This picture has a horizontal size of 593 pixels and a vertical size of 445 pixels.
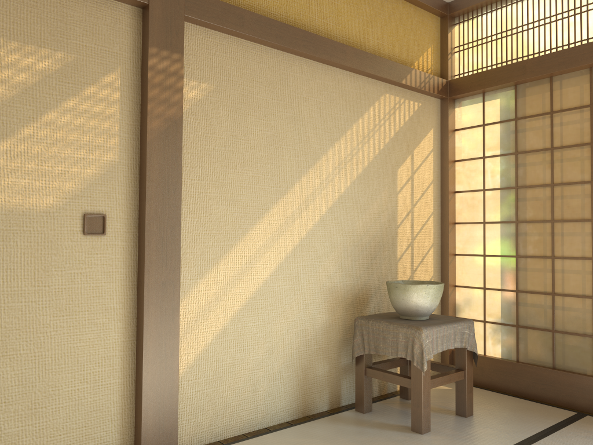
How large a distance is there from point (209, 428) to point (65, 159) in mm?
1558

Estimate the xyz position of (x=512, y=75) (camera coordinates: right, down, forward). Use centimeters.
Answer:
(155, -105, 369)

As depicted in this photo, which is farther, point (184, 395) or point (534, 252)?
point (534, 252)

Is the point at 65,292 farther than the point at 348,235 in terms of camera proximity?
No

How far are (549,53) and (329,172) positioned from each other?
1.72 meters

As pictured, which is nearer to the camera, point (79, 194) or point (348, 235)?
point (79, 194)

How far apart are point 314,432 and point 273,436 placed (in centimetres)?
24

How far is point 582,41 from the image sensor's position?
341cm

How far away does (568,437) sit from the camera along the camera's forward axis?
283 cm

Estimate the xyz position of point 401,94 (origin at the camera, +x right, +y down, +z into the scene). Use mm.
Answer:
(779, -956, 3829)

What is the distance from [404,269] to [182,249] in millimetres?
1819

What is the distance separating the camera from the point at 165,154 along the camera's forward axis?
8.31 feet

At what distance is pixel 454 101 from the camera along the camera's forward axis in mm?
4139

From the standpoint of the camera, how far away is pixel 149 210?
2.47 meters

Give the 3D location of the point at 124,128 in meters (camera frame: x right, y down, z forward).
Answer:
(-0.83, -0.46, 2.48)

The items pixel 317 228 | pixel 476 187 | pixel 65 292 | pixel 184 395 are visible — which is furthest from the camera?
pixel 476 187

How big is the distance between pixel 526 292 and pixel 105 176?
2907 mm

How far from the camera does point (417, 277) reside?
391cm

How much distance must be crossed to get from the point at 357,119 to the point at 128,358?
211cm

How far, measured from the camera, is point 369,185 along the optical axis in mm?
3584

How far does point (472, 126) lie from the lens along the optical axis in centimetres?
401

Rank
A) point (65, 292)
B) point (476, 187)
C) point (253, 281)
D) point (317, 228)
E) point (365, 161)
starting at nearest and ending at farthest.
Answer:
point (65, 292)
point (253, 281)
point (317, 228)
point (365, 161)
point (476, 187)

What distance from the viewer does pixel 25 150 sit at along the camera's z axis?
221 cm
